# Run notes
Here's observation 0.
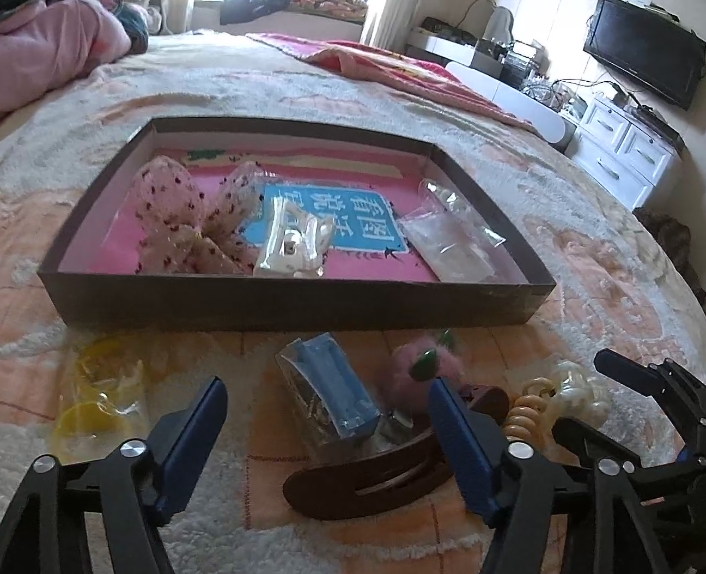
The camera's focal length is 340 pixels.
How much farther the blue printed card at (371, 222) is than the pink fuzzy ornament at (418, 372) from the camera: 0.12 m.
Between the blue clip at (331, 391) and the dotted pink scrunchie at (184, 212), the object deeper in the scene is the dotted pink scrunchie.
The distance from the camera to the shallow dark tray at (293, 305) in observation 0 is 0.15 m.
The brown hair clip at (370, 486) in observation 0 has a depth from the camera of 0.11 m.
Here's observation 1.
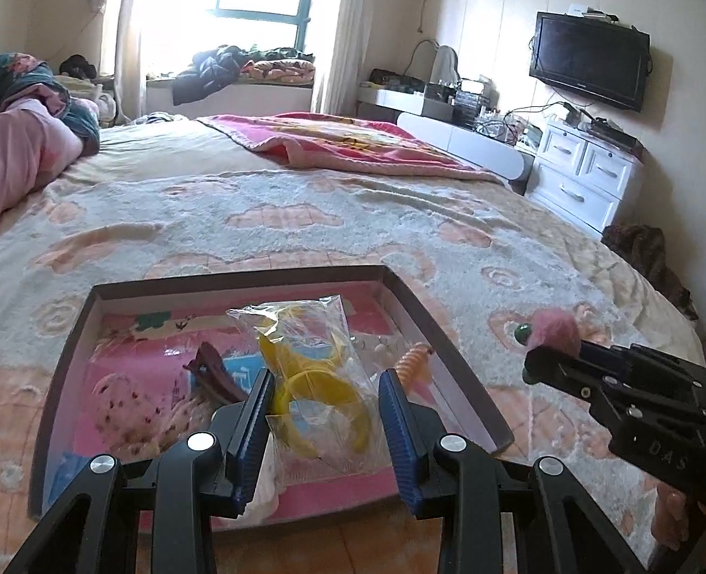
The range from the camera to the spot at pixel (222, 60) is 2.07 m.
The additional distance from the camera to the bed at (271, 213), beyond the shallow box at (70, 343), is 0.32 m.
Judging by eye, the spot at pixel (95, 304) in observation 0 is 0.12 m from the camera.
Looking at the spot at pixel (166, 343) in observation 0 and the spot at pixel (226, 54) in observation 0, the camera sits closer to the spot at pixel (166, 343) in observation 0.
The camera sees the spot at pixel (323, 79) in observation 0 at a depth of 0.60 m.
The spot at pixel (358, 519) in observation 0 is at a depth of 0.11 m.
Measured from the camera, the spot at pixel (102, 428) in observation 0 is 0.09 m away.
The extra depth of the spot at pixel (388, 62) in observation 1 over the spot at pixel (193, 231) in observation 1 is 2.19 m.
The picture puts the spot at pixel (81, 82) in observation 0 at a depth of 0.41 m.
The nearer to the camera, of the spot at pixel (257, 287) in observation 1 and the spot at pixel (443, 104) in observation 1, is the spot at pixel (257, 287) in observation 1.
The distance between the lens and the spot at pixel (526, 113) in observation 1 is 1.74 m.
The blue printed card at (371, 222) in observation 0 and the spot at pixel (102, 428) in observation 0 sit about 0.22 m from each other.
